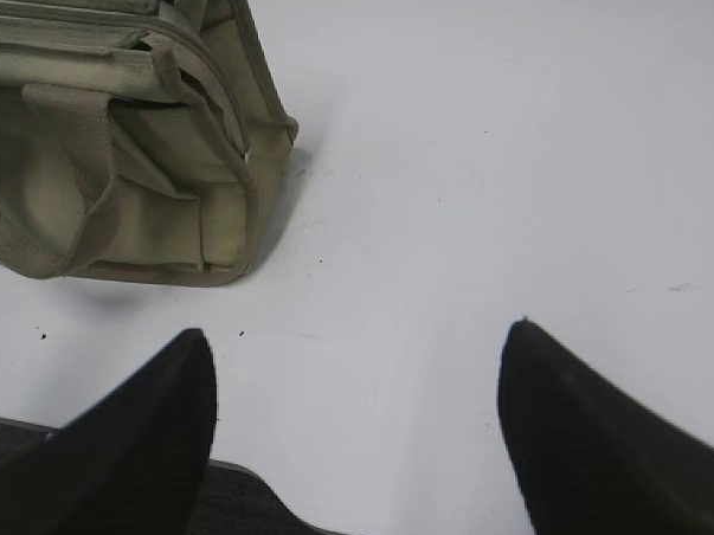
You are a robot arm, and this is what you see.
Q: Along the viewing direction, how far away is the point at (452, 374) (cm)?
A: 37.0 cm
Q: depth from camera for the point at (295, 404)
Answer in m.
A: 0.373 m
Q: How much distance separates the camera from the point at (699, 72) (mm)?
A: 503 mm
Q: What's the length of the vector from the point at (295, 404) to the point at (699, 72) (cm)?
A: 44.4 cm
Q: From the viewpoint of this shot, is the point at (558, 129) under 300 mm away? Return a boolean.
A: false
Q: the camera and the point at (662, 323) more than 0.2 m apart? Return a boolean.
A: true
